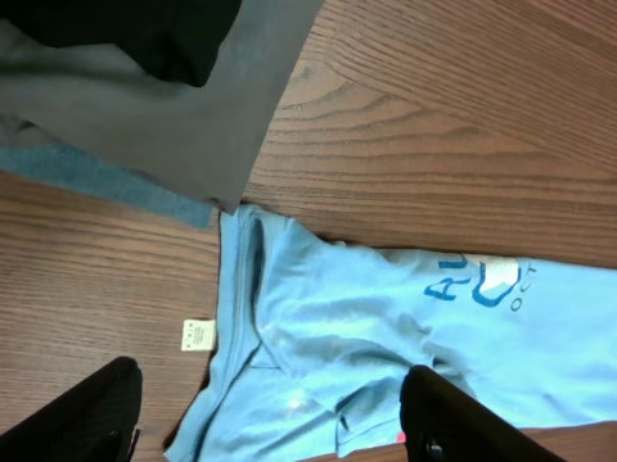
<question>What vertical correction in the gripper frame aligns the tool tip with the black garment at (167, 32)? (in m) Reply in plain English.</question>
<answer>For the arm to point straight at the black garment at (167, 32), its up/down shift in gripper coordinates is 0.071 m up.</answer>
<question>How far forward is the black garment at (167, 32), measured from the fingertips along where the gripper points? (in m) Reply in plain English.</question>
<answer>Moving straight along its axis, the tool tip reaches the level of the black garment at (167, 32) after 0.094 m.</answer>
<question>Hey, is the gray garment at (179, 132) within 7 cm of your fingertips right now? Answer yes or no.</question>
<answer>no</answer>
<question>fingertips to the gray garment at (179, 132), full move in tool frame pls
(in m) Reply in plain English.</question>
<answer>The TCP reaches the gray garment at (179, 132) after a tool-frame translation of 0.043 m left, 0.028 m up and 0.123 m forward.</answer>
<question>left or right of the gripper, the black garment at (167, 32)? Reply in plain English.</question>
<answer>The black garment at (167, 32) lies to the gripper's left.</answer>
